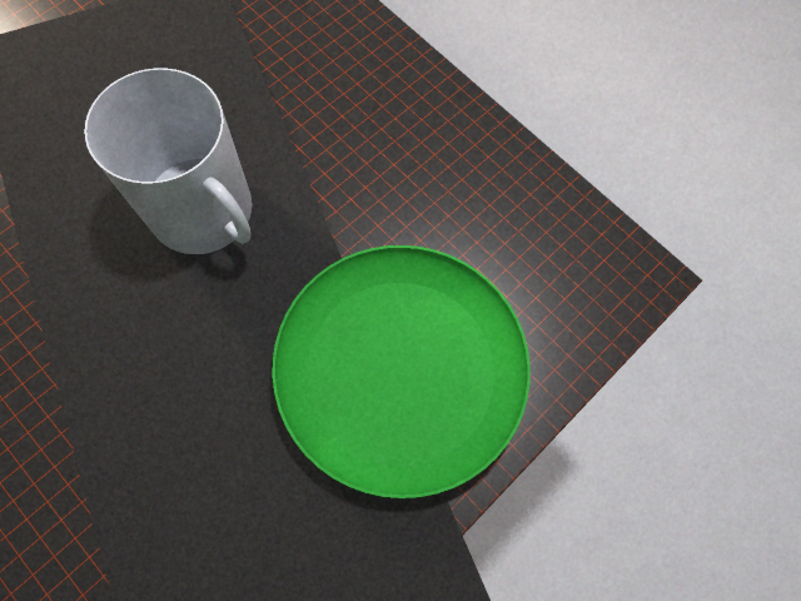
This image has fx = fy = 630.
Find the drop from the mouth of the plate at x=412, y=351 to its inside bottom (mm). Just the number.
23

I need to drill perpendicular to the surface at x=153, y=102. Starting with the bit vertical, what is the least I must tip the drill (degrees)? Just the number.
89

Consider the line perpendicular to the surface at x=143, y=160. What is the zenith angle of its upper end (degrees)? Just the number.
89

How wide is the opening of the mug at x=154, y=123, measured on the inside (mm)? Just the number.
90

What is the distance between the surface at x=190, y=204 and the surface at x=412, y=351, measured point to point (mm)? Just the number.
201

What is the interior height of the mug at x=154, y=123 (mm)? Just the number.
113

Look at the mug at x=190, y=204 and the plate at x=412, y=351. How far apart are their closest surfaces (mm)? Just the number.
56

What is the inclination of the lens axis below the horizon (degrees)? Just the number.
70

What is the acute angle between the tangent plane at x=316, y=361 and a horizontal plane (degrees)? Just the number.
0

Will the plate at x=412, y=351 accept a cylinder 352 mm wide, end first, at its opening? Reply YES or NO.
NO

